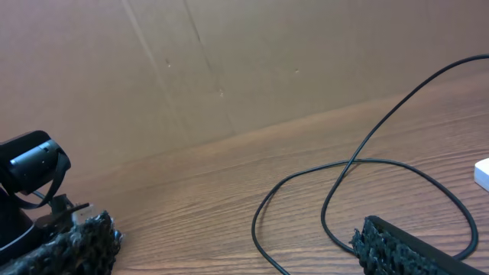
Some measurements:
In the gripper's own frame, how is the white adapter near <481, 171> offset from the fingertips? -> 0.269 meters right / 0.080 meters down / 0.167 meters forward
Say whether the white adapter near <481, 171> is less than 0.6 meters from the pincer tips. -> Yes
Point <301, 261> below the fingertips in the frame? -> Yes
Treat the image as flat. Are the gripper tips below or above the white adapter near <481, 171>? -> Below
